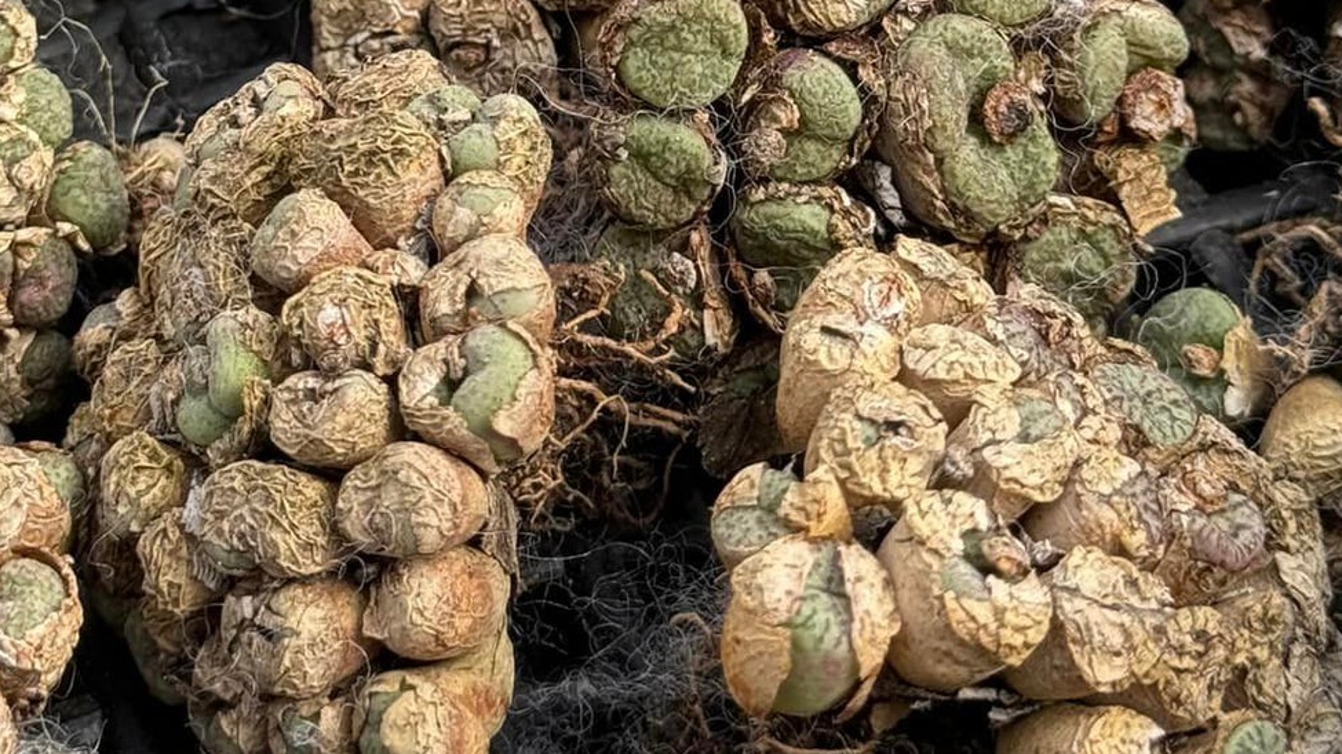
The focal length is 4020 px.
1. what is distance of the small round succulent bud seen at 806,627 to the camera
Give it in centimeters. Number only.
32.9
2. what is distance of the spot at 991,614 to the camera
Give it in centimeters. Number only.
33.0
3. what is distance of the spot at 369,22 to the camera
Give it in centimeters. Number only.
38.0
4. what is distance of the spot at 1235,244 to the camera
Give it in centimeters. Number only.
40.4
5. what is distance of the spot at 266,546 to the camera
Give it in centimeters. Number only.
33.9
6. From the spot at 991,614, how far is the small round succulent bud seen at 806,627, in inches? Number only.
0.6
